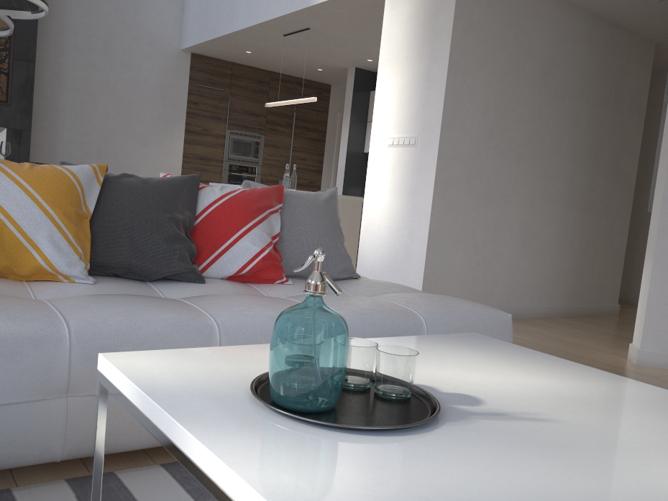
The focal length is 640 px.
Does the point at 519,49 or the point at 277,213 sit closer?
the point at 277,213

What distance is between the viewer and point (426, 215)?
4467 millimetres

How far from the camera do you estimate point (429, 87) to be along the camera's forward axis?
448 centimetres

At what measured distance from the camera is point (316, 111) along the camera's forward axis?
31.0 ft

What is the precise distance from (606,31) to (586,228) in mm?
1649

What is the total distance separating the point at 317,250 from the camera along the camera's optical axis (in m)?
1.03

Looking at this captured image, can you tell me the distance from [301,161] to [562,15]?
499 cm

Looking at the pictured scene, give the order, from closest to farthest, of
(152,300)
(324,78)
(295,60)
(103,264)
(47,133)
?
(152,300) → (103,264) → (47,133) → (295,60) → (324,78)

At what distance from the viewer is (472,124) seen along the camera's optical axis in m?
4.56

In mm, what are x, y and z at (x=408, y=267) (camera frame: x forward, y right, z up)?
(4593, 532, -119)

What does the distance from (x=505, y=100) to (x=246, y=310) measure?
3425 millimetres

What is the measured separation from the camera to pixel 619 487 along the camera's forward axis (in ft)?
2.82

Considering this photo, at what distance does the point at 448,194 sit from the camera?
4510 millimetres

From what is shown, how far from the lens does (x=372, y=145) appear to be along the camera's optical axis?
16.3 feet

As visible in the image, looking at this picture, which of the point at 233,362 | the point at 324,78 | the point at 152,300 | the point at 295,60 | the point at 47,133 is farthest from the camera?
the point at 324,78

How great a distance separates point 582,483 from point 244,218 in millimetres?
1875

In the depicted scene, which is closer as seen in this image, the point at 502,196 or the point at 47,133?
the point at 502,196

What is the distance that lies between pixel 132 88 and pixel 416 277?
198 inches

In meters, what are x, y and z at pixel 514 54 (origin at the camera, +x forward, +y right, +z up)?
(4.73, 1.33, 1.44)

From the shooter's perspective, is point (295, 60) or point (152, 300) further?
point (295, 60)

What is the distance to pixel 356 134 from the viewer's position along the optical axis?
8.27 meters

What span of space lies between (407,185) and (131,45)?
4.81 metres

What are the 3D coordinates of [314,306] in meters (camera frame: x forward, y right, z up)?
(1.03, -0.03, -0.09)
